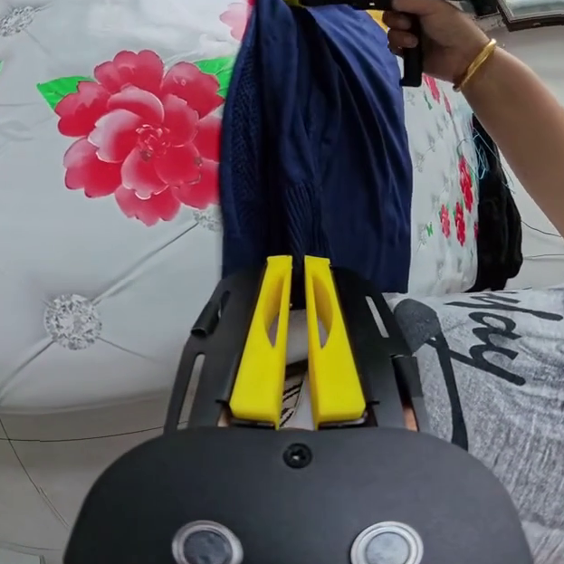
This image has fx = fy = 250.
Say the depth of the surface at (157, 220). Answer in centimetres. Looks like 16.2 centimetres.
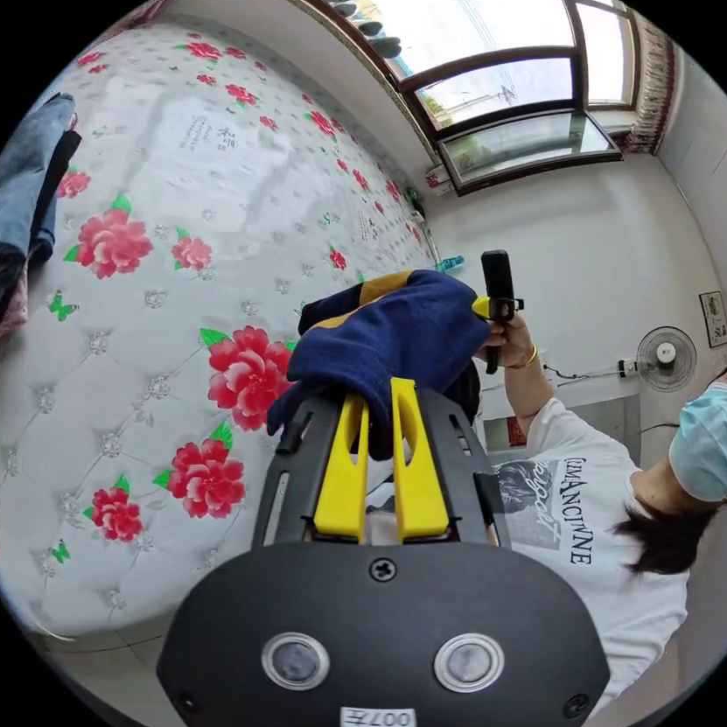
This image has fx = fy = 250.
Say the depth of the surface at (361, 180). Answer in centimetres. Looks like 119.8 centimetres.
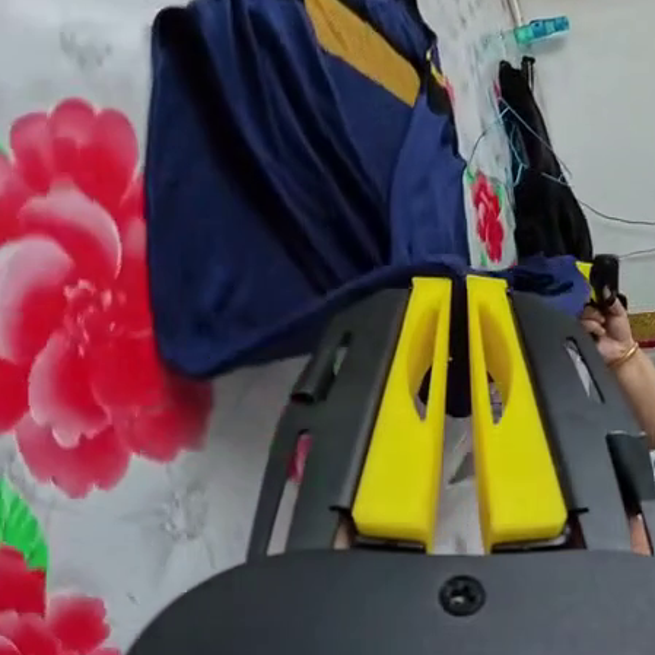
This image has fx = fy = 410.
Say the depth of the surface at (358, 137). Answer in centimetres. Looks like 43.5 centimetres.
